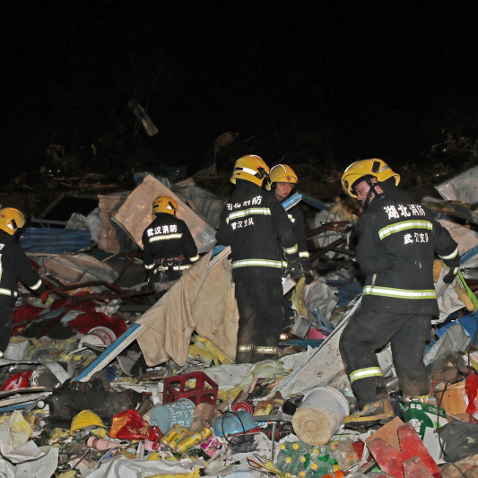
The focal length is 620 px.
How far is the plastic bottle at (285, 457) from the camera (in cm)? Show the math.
Endpoints: (284, 443), (284, 474)
Actual size ~ 21.3 cm
Size in pixels = 474 - 443 = 31 px
Distance = focal length * actual size / size in pixels = 620 * 21.3 / 31 = 426.0 cm
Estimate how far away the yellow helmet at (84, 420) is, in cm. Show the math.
Endpoints: (69, 428), (103, 423)
Actual size ~ 26.8 cm
Size in pixels = sqrt((103 - 69)**2 + (428 - 423)**2) = 34 px
Distance = focal length * actual size / size in pixels = 620 * 26.8 / 34 = 488.7 cm
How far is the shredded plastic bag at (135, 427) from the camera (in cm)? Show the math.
Endpoints: (108, 431), (162, 434)
Actual size ~ 39.4 cm
Size in pixels = sqrt((162 - 108)**2 + (434 - 431)**2) = 54 px
Distance = focal length * actual size / size in pixels = 620 * 39.4 / 54 = 452.4 cm
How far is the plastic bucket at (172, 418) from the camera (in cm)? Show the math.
Endpoints: (148, 421), (194, 410)
Actual size ~ 35.3 cm
Size in pixels = sqrt((194 - 148)**2 + (421 - 410)**2) = 47 px
Distance = focal length * actual size / size in pixels = 620 * 35.3 / 47 = 465.7 cm
